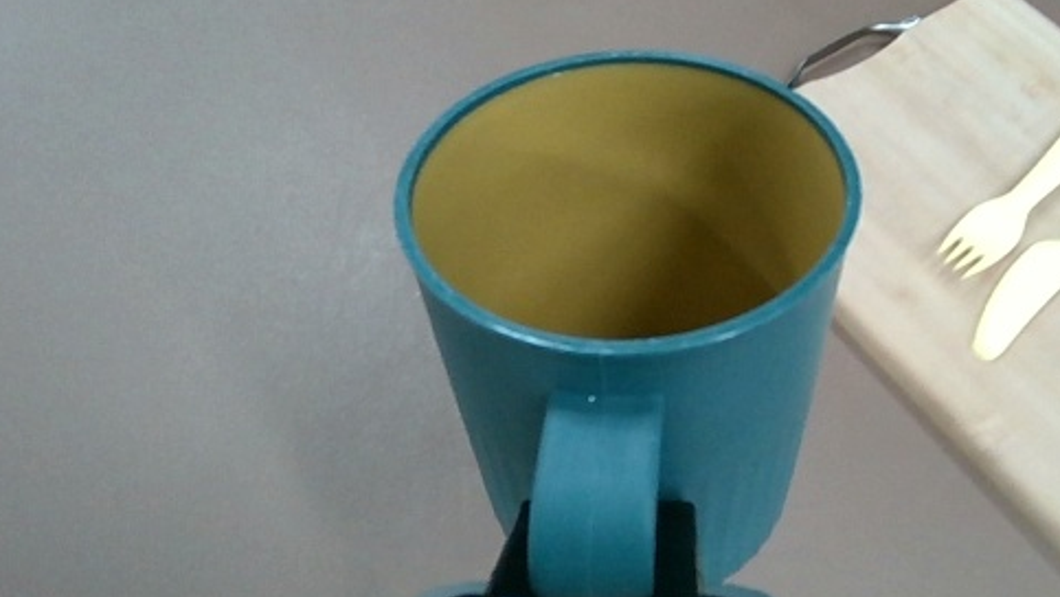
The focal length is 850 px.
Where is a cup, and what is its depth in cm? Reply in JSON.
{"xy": [624, 222], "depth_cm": 20.9}
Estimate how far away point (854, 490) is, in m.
0.347
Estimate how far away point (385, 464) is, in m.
0.333
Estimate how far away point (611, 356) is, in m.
0.130
